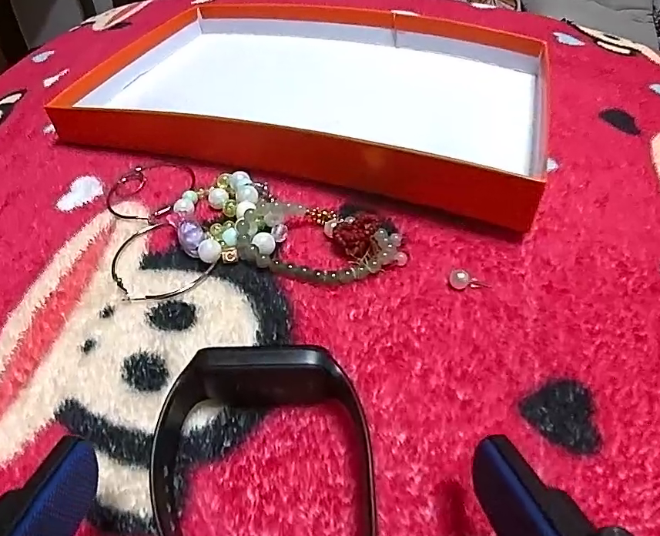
which one closer to camera, the point at <249, 455> or the point at <363, 295>? The point at <249, 455>
Which is the far one, the point at <420, 292> or the point at <267, 115>? The point at <267, 115>
Relative to the camera, is the point at <194, 376> nearer than the point at <647, 69>? Yes
Please report the distance between the lens and the point at <283, 489>. Report lengths in m. About 0.129 m
Estimate, in the real 3D scene, the distance from the point at <363, 295> to the point at <647, 69>. Report lengths in m. About 0.396 m
